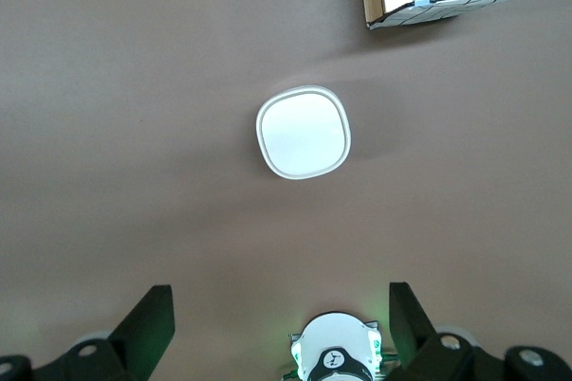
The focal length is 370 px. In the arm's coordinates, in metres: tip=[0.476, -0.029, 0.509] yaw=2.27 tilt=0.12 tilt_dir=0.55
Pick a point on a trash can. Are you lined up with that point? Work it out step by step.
Trash can: at (302, 132)
Where the gripper would land: (306, 125)
Gap right in the image ~ -0.007 m
Gap up in the image ~ -0.010 m
Image right, in the arm's axes = (cos(yaw), sin(yaw)) = (cos(2.27), sin(2.27)) = (-0.644, 0.765)
Image up, in the arm's axes = (-sin(yaw), cos(yaw)) = (-0.765, -0.644)
Move = gap right * image right + gap up * image up = -0.007 * (-0.644, 0.765) + (-0.010) * (-0.765, -0.644) = (0.012, 0.001) m
Target = tip + move = (0.476, -0.029) + (0.012, 0.001) = (0.488, -0.028) m
Distance to move = sqrt(0.012**2 + 0.001**2) = 0.012 m
Lined up (within 0.02 m)? 0.012 < 0.02, so yes
